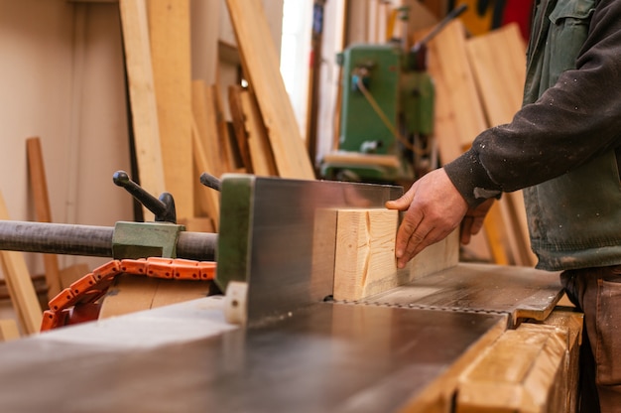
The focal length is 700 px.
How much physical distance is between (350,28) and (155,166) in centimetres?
355

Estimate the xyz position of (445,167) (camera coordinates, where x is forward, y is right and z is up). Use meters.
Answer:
(1.51, 0.29, 0.08)

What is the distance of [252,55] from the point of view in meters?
2.96

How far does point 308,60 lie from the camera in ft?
16.3

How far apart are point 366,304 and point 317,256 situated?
0.14 m

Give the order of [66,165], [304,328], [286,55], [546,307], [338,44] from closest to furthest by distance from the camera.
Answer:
[304,328]
[546,307]
[66,165]
[286,55]
[338,44]

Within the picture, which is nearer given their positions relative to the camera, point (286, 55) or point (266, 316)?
point (266, 316)

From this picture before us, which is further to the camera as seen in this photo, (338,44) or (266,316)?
(338,44)

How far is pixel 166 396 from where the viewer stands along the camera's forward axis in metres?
0.68

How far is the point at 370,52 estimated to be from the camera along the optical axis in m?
4.64

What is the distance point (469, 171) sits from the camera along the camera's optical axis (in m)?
1.47

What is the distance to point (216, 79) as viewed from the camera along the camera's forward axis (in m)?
3.23

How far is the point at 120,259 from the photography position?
1.44 m

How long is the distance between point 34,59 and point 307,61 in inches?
104

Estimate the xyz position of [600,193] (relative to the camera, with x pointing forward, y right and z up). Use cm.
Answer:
(157, 65, 3)

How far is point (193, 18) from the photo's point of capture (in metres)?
3.08

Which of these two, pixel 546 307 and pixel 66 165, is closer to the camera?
pixel 546 307

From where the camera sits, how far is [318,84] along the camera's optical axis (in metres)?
5.25

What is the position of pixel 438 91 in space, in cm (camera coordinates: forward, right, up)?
(529, 97, 86)

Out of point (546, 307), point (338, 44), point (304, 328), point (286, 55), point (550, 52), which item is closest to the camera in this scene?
point (304, 328)

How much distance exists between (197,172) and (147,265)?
1530 mm

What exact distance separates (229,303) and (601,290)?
0.97 metres

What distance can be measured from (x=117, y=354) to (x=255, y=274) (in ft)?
0.90
